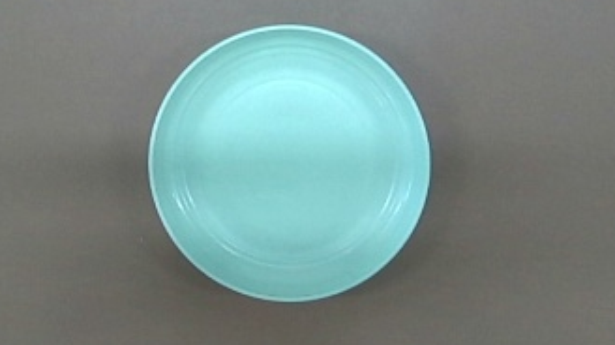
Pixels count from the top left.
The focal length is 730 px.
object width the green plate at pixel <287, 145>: 7.7 inches.
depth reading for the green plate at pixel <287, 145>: 20.8 inches.
